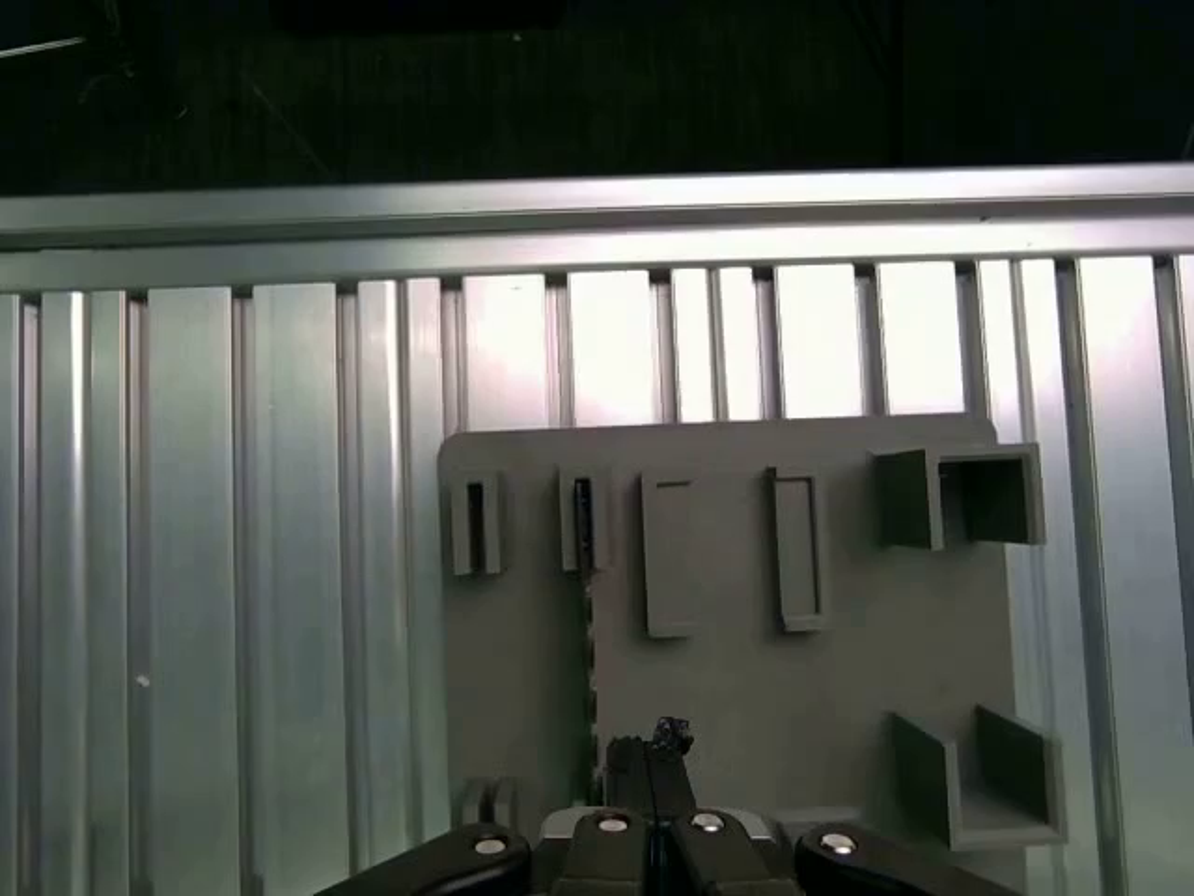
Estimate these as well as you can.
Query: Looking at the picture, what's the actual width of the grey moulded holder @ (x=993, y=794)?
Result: 5.3 cm
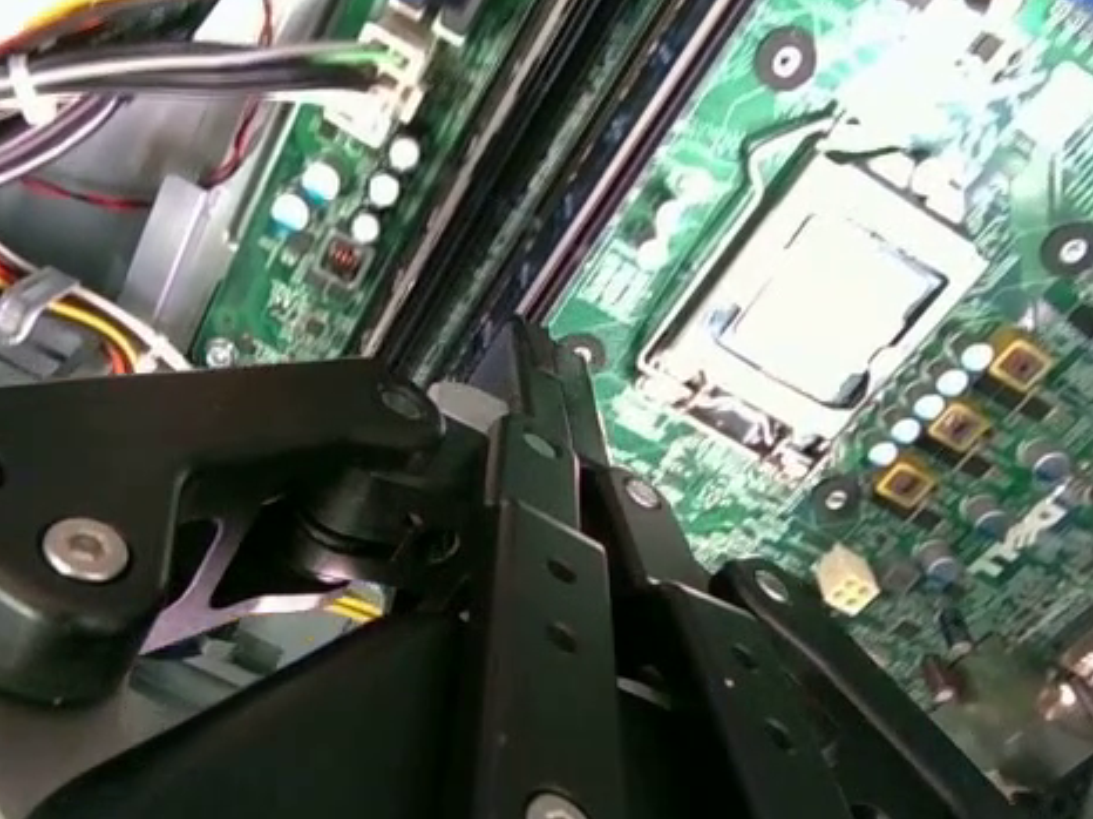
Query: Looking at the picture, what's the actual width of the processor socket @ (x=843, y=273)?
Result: 6.6 cm
